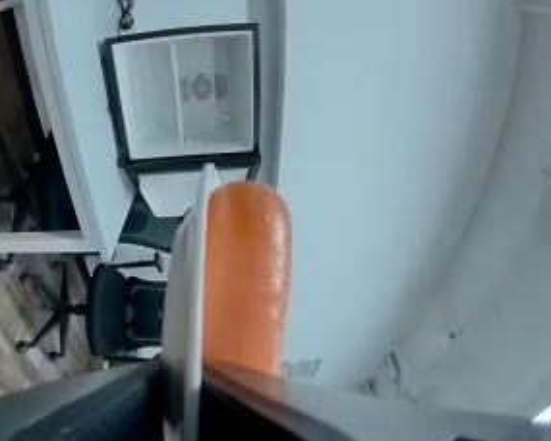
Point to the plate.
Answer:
(182, 300)

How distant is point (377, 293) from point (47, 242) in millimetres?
2513

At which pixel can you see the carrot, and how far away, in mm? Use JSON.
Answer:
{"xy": [246, 273], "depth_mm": 127}

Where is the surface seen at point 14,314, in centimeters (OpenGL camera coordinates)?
(-132.0, -52.5, -107.7)

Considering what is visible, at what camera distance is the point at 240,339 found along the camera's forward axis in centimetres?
12.2

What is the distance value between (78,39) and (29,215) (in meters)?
1.031

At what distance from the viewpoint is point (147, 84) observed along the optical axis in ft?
3.102

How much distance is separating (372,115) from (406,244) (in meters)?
1.099

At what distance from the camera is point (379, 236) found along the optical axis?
7.297 feet

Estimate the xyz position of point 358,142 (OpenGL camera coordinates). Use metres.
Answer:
(0.500, 0.452, -1.769)

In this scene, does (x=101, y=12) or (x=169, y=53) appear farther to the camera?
(x=169, y=53)

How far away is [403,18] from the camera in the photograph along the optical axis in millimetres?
1421

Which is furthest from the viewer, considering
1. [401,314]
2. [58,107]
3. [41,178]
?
[401,314]

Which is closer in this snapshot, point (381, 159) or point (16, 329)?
point (16, 329)

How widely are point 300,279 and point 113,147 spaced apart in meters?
1.765

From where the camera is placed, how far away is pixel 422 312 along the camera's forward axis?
2900mm

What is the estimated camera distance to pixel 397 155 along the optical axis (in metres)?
1.881

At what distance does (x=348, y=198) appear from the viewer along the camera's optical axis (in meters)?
1.975

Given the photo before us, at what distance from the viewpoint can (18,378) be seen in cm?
104.4
